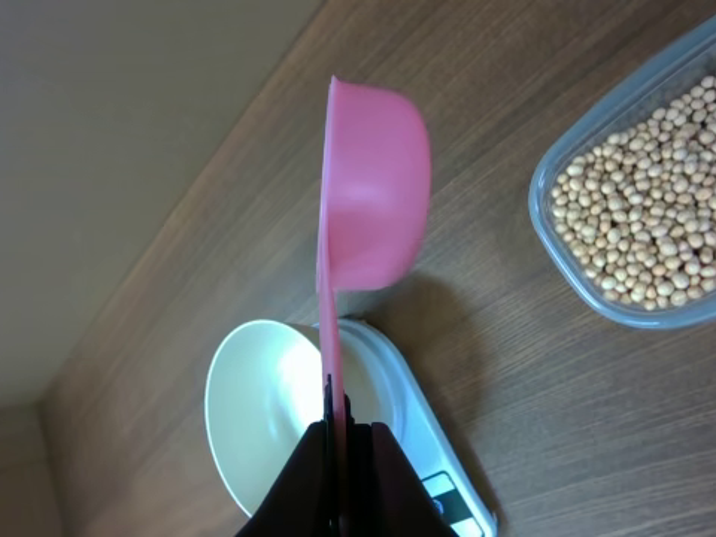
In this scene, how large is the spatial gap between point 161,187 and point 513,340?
0.458 metres

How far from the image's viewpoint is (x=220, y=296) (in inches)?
22.79

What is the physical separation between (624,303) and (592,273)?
21mm

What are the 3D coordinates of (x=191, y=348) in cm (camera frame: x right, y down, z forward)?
(-21.5, 10.3, 61.9)

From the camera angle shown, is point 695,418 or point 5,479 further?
point 5,479

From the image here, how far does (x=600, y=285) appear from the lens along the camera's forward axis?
0.256 meters

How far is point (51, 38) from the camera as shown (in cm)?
38.2

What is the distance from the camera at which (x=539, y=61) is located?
343 mm

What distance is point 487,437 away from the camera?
1.221 ft

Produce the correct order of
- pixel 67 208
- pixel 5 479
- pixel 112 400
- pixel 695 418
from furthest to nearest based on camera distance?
pixel 5 479, pixel 112 400, pixel 67 208, pixel 695 418

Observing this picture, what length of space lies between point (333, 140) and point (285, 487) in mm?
98

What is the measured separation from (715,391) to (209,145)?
1.729ft

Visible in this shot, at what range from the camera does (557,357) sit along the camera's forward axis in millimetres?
339

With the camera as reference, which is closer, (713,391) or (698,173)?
(698,173)

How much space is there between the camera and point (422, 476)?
382mm

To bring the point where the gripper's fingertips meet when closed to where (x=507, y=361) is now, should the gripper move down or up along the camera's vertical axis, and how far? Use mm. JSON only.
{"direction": "down", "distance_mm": 35}

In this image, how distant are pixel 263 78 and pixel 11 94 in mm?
233

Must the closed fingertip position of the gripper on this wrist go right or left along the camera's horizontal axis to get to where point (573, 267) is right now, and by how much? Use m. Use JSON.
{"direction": "right", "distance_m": 0.118}

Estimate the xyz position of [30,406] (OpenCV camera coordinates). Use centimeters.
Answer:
(-65.4, 27.6, 94.6)

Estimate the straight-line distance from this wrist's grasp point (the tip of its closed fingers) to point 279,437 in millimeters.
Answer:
373

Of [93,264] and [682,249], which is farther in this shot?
[93,264]

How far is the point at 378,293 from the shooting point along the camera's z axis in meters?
0.434

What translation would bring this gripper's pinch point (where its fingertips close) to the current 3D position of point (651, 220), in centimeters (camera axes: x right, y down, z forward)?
(15.3, -6.0, 15.6)

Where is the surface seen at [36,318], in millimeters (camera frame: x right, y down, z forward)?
(-482, 75, 711)

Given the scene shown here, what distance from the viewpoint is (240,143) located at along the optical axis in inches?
21.66

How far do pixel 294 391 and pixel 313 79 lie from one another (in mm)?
302

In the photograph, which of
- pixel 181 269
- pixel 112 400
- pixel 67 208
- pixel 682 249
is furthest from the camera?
pixel 112 400
